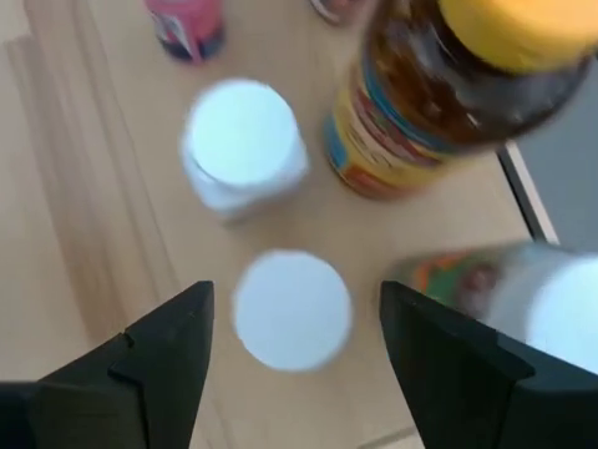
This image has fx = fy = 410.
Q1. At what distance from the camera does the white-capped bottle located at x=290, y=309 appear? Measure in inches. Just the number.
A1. 6.2

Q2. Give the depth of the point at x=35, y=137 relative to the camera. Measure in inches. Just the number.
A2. 10.3

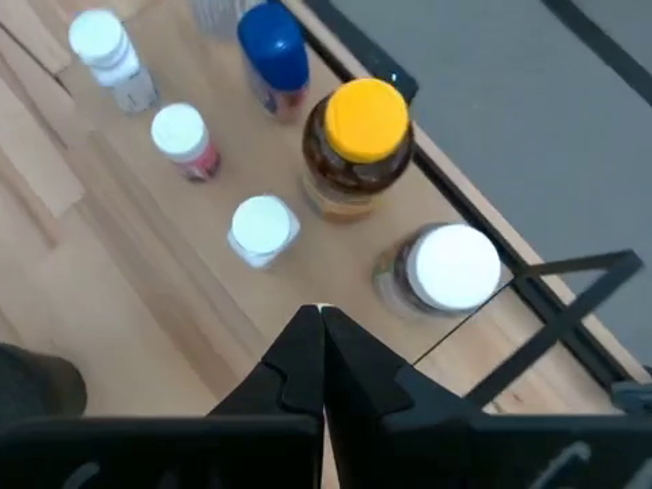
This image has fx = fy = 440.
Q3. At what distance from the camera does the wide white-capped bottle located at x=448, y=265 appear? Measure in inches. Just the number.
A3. 10.6

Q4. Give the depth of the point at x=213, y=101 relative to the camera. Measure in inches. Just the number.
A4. 15.5

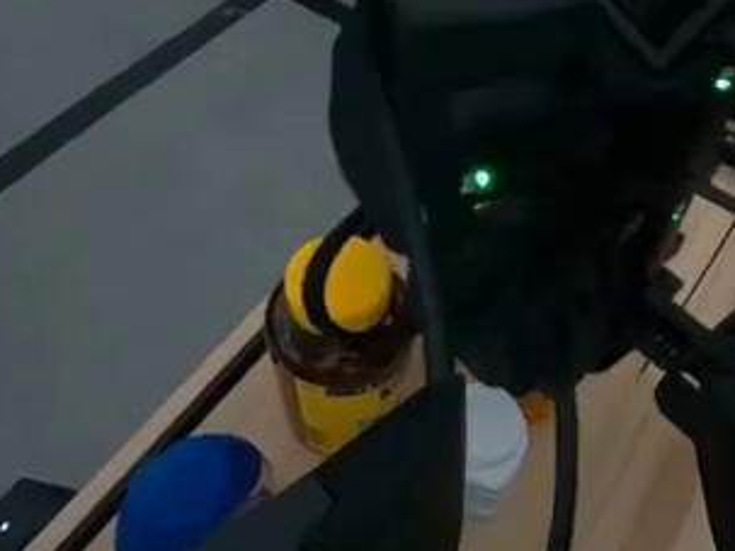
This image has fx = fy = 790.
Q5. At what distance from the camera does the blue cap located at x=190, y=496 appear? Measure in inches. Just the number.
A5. 13.9

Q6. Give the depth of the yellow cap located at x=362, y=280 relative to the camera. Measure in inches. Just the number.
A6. 14.2

